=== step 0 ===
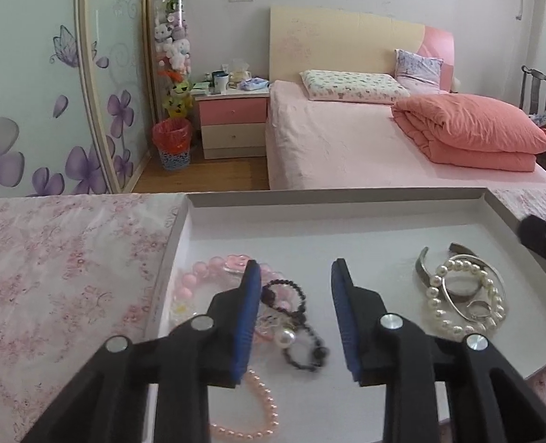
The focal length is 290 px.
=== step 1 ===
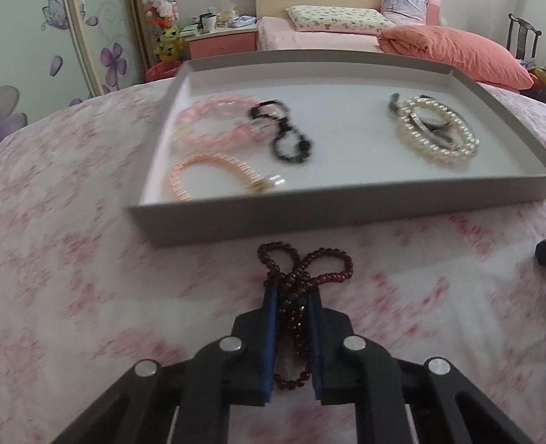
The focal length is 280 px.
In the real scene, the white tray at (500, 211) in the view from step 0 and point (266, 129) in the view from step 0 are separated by 165.6 centimetres, point to point.
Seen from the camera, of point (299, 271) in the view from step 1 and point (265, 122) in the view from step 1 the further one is point (265, 122) in the view from step 1.
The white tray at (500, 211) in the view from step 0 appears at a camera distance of 24.1 centimetres.
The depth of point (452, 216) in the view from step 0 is 26.8 centimetres.
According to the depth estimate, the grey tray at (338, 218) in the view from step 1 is 14.2 centimetres from the camera.
